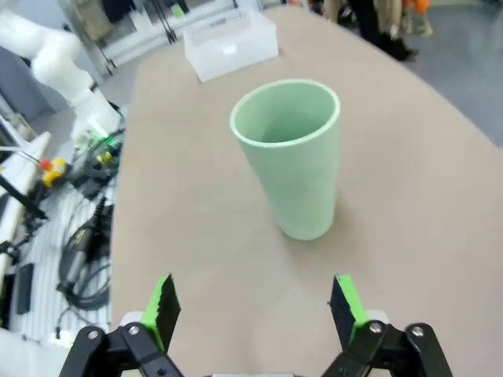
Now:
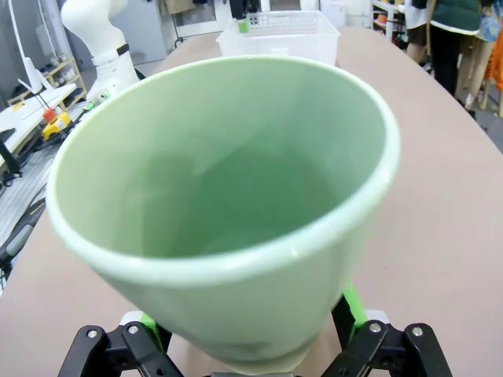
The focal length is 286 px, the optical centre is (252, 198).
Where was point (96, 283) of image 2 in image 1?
[195, 238]
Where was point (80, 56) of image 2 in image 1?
[21, 110]
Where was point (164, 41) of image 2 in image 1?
[95, 66]
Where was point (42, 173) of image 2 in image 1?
[60, 215]
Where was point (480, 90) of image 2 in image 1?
[402, 17]
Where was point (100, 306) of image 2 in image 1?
[206, 248]
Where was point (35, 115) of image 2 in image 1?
[26, 169]
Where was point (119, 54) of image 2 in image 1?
[92, 91]
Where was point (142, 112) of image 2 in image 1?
[244, 113]
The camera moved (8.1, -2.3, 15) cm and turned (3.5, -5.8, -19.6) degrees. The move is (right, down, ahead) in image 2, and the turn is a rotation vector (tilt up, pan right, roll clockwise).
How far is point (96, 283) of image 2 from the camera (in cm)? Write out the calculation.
In image 1: (195, 238)
Lens distortion: too large to triangulate
Depth ≈ 21.5 cm
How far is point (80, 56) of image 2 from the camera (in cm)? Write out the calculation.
In image 1: (21, 110)
Lens distortion: too large to triangulate
Depth ≈ 369.3 cm
